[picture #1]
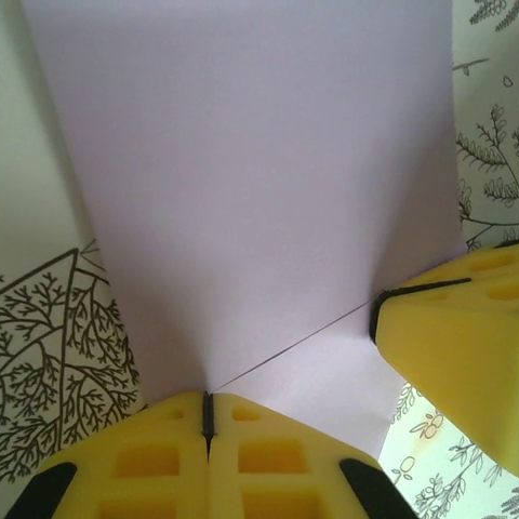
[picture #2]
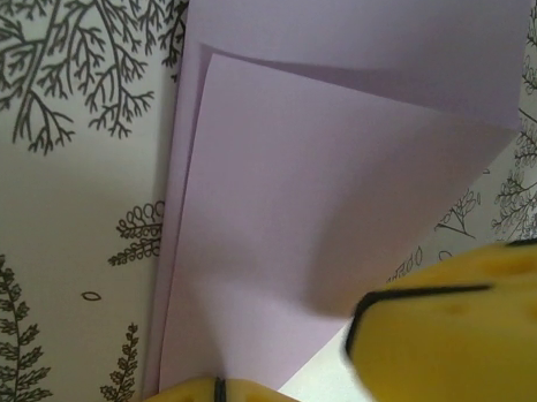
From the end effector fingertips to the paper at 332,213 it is 4.7 cm.
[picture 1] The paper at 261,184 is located 5.2 cm from the end effector's fingertips.
